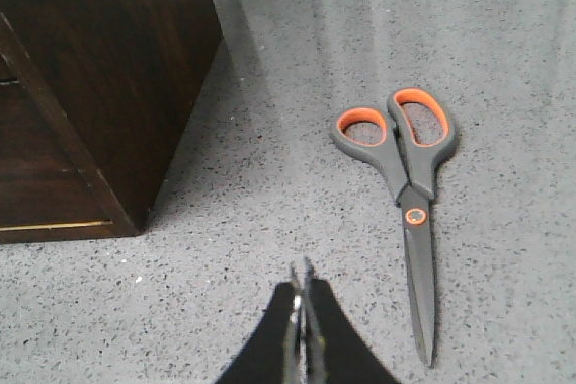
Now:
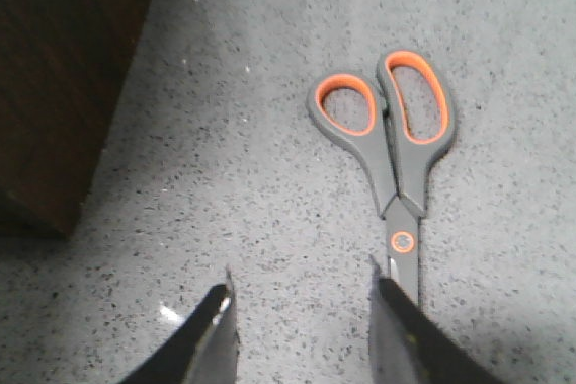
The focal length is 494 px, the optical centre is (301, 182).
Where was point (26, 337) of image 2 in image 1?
[93, 315]
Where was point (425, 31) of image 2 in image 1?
[427, 79]
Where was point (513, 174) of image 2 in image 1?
[512, 166]
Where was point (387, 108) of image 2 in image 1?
[397, 128]
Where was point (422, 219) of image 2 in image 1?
[433, 203]
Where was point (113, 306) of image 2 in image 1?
[167, 287]
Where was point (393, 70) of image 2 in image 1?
[402, 105]
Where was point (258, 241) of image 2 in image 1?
[291, 231]
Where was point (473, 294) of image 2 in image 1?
[484, 255]
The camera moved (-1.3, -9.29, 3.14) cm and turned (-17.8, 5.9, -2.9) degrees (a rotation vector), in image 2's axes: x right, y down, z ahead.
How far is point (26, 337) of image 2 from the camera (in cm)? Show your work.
In image 1: (93, 315)
Lens distortion: small
With the camera's turn undone = (93, 315) rotated by (17.8, -5.9, 2.9) degrees = (35, 149)
Disparity in y = 149 - 337 = -188 px
Pixels from centre = 149 - 182 = -33 px
Depth = (focal length * move down - pixels from centre * move ahead) / disparity = (494 * (-9.29) - (-33) * 3.14) / (-188) = (-4589.26 - (-103.62)) / (-188) = -4485.64 / (-188) = 23.9 cm
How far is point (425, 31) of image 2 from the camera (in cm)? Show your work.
In image 1: (427, 79)
Lens distortion: small
With the camera's turn undone = (427, 79) rotated by (17.8, -5.9, 2.9) degrees = (395, -87)
Disparity in y = -87 - 31 = -118 px
Pixels from centre = -87 - 182 = -269 px
Depth = (focal length * move down - pixels from centre * move ahead) / disparity = (494 * (-9.29) - (-269) * 3.14) / (-118) = (-4589.26 - (-844.66)) / (-118) = -3744.6 / (-118) = 31.7 cm
